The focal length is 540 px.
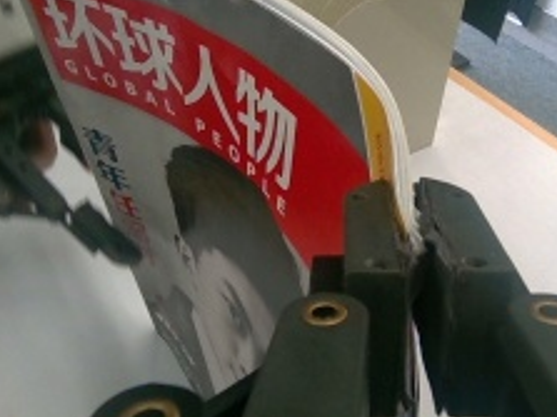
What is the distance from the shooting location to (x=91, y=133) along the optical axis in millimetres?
220

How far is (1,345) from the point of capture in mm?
399

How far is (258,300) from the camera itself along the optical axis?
0.197 m

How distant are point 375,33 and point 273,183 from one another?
27.5 centimetres

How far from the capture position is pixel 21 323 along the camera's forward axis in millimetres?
410

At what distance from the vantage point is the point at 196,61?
0.480 ft

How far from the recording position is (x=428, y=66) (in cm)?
43.8

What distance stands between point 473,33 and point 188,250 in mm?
1978

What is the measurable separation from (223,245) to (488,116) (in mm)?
438

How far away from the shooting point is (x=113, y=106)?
7.75 inches

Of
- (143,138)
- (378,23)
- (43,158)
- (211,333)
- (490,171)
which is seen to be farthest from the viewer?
(490,171)

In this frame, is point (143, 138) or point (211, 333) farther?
point (211, 333)

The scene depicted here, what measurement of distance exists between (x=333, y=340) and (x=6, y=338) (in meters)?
0.393

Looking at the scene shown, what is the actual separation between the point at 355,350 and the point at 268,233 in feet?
0.360

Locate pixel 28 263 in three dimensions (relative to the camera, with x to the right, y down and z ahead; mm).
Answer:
(-188, 42, 446)

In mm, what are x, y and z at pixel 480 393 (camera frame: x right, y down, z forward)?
(30, 28, 78)

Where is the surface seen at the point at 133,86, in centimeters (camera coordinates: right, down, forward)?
(-4.6, -4.0, 18.2)

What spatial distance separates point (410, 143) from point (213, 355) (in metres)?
0.309

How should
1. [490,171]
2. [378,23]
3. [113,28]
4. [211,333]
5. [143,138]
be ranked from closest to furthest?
[113,28] → [143,138] → [211,333] → [378,23] → [490,171]

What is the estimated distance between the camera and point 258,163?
0.513ft

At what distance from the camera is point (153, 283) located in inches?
11.51

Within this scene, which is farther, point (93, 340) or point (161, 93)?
point (93, 340)
